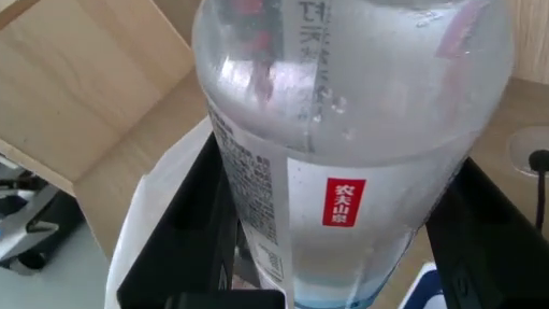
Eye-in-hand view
Next, the distance between the spot at <20, 195> and the spot at <69, 131>. Give it in centimeters. Number only.
Answer:
152.1
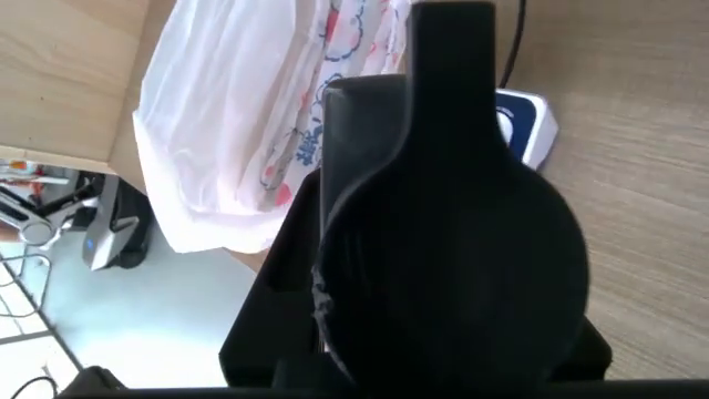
Next, the distance between the scanner at <528, 120> and the spot at <41, 358>. Give it in centimeters. Number only.
Answer:
312.3
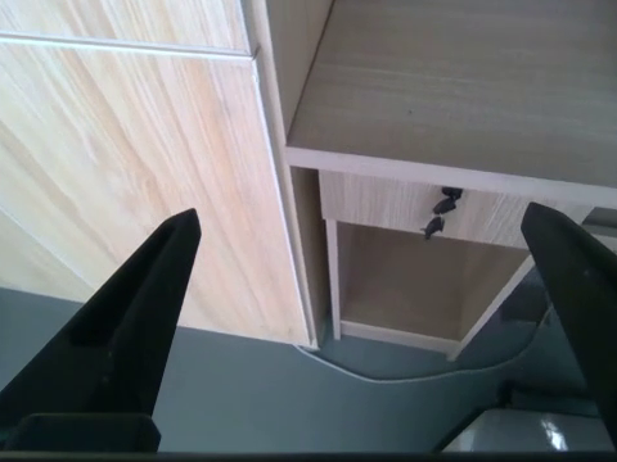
Next, the distance between the cabinet at <102, 153> and the spot at <68, 236>. Give it in centimeters. Number only.
Answer:
26.9
